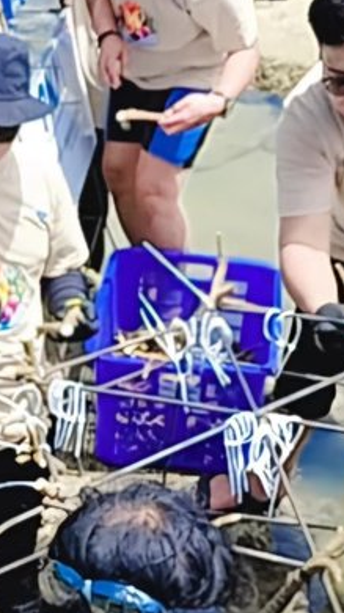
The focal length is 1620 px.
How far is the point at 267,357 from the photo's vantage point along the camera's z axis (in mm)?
4973

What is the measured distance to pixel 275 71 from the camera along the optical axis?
7.42 m

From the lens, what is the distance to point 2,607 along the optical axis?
3.86 meters

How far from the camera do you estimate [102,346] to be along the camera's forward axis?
4924 mm

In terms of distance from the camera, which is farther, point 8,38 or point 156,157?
point 156,157

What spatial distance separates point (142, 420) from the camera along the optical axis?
4.63 m

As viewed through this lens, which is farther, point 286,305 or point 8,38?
point 286,305

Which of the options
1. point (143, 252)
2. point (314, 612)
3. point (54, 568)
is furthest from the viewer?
point (143, 252)

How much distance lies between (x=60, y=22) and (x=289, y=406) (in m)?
2.12

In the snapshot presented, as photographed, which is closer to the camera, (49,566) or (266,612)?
(49,566)

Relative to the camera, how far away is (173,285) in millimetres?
5063

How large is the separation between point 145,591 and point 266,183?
4.76 metres

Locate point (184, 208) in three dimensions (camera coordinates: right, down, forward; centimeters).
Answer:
(5, -40, 661)

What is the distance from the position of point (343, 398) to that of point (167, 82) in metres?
1.17

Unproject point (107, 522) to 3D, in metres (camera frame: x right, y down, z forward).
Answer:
(-0.09, 0.29, 2.15)

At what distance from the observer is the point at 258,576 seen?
14.7ft

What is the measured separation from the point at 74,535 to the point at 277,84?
5.43 meters

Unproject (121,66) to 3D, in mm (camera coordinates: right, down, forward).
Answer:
(-157, -746, 5050)

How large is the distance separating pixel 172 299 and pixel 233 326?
21cm

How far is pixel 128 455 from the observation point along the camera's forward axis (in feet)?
15.4

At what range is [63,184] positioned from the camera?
3.88m

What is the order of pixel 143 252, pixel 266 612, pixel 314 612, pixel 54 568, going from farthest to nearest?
pixel 143 252
pixel 314 612
pixel 266 612
pixel 54 568

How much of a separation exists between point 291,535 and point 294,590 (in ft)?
4.86
